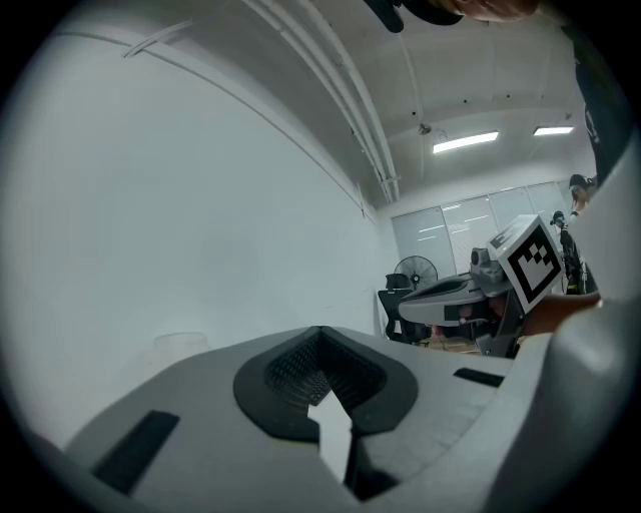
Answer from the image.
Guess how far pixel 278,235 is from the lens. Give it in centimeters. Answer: 66.1 centimeters
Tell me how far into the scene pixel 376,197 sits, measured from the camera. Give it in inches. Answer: 128.0 inches
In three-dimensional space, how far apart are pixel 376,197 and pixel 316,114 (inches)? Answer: 87.7 inches
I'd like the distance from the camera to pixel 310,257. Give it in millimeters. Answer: 834 millimeters
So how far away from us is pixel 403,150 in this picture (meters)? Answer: 2.491 meters
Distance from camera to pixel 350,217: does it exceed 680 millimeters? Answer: yes
